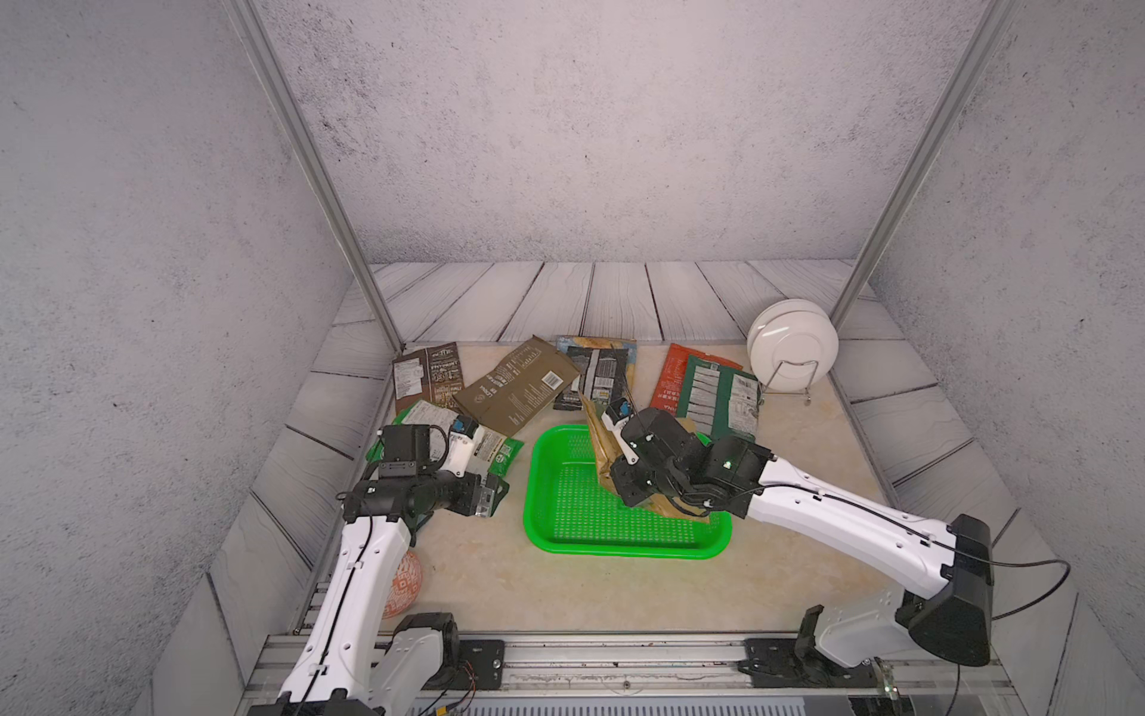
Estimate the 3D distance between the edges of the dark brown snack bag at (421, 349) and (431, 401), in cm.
17.9
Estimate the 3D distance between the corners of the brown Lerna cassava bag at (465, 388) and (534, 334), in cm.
23.0
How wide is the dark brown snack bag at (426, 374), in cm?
17.2
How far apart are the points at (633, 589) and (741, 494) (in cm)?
44.9
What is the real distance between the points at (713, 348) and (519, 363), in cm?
52.9
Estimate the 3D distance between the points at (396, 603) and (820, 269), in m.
1.160
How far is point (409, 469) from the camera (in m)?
0.597
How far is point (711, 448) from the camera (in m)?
0.551
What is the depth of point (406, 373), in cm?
114.9
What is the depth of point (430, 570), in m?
0.851
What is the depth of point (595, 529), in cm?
90.1
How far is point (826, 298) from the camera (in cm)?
116.4
